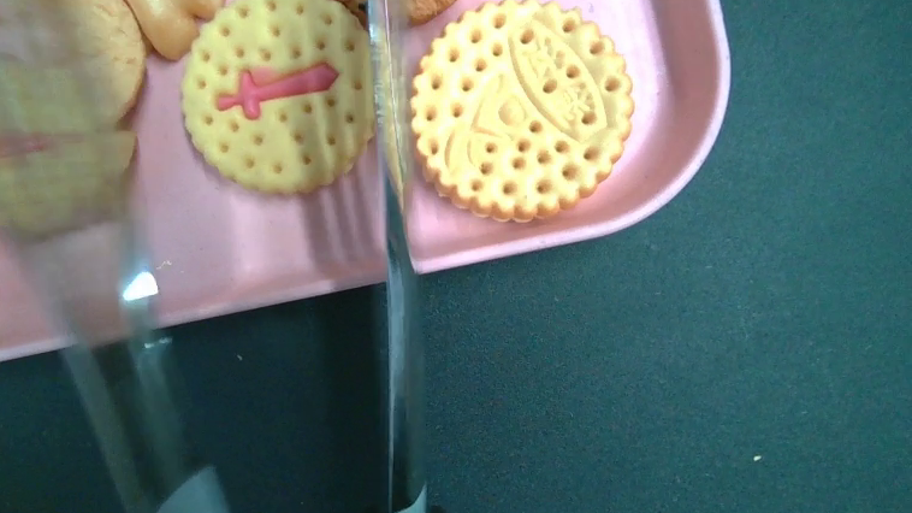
**Question:** Grasp planning: width of the cookie at pixel (523, 104) in m? No need to be exact.
**Answer:** Roughly 0.05 m.

